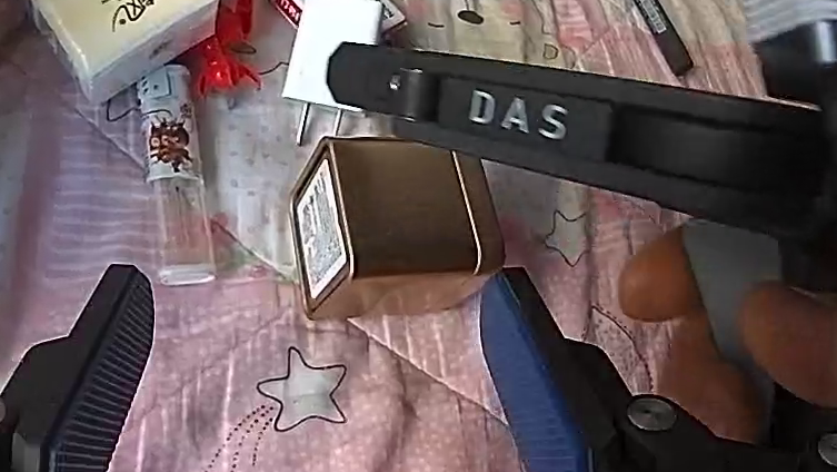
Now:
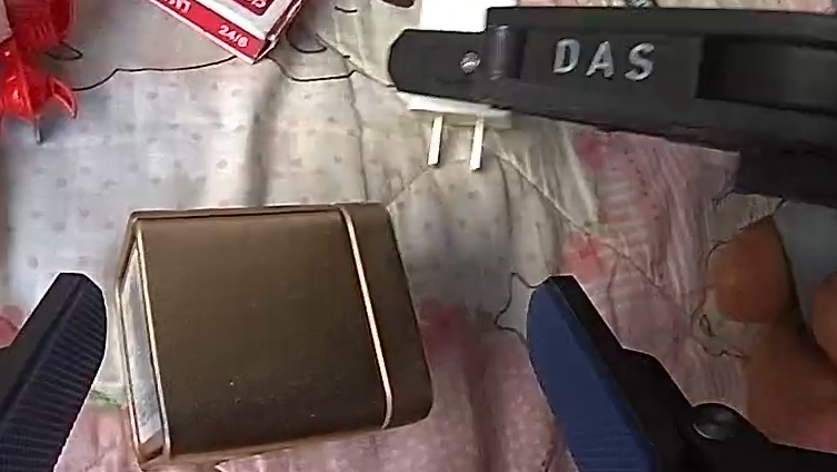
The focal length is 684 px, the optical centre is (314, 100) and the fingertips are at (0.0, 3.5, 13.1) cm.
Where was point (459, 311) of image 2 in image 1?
[520, 231]
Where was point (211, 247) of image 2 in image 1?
[375, 160]
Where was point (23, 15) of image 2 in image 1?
[219, 19]
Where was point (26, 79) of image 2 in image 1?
[227, 64]
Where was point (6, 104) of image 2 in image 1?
[211, 80]
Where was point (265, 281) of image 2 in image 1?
[406, 186]
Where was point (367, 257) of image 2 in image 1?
[465, 174]
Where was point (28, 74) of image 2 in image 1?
[228, 60]
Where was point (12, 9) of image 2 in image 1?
[216, 15]
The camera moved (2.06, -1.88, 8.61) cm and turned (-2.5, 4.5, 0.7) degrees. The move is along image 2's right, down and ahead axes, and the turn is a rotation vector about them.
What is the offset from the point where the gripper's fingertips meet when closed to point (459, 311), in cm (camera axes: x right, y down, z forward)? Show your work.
Same point in image 1: (520, 231)
Lens distortion: small
Corrected for the turn = (520, 231) rotated by (2.5, -4.5, -0.7) degrees = (463, 196)
Shift in y = 196 − 311 = -115 px
Pixels from centre = 196 − 100 = 96 px
Depth = (focal length × move down − pixels from centre × move ahead) / shift = (684 × (-1.88) − 96 × 8.61) / (-115) = (-1285.92 − 826.56) / (-115) = -2112.48 / (-115) = 18.4 cm
Right of the camera ≈ 4.1 cm
Down from the camera ≈ 6.0 cm
Offset = (right, down, depth) − fingertips = (4.1, 6.0, 18.4) − (0.0, 3.5, 13.1) = (4.1, 2.5, 5.3) cm
Between the fingers? no
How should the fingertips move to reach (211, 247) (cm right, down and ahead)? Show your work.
Same point in image 1: (375, 160)
Lens distortion: small
Corrected for the turn = (375, 160) rotated by (2.5, -4.5, -0.7) degrees = (322, 129)
Shift in y = 129 − 247 = -118 px
Pixels from centre = 129 − 100 = 29 px
Depth = (focal length × move down − pixels from centre × move ahead) / shift = (684 × (-1.88) − 29 × 8.61) / (-118) = (-1285.92 − 249.69) / (-118) = -1535.61 / (-118) = 13.0 cm
Right of the camera = (x − centre x) × depth / focal length = (211 − 314) × 13.0 / 684 = -2.0 cm
Down from the camera = (y − centre y) × depth / focal length = (247 − 100) × 13.0 / 684 = 2.8 cm
Offset = (right, down, depth) − fingertips = (-2.0, 2.8, 13.0) − (0.0, 3.5, 13.1) = (-2.0, -0.7, -0.1) cm
Between the fingers? yes
